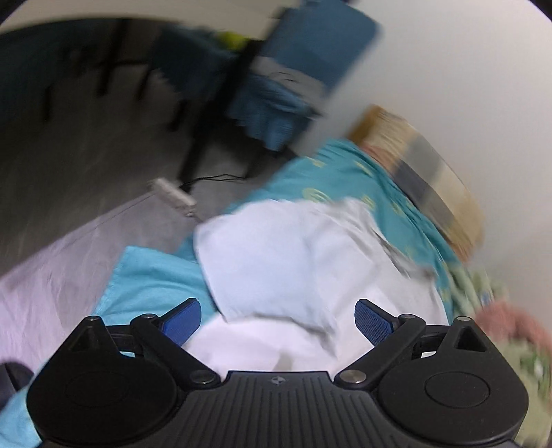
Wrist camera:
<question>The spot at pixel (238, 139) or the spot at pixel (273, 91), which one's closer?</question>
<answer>The spot at pixel (273, 91).</answer>
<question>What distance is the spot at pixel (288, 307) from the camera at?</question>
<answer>29.5 cm.</answer>
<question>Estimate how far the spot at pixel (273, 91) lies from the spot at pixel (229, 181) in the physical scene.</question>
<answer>41.0 cm.</answer>
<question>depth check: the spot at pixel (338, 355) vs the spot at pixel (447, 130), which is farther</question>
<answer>The spot at pixel (447, 130).</answer>
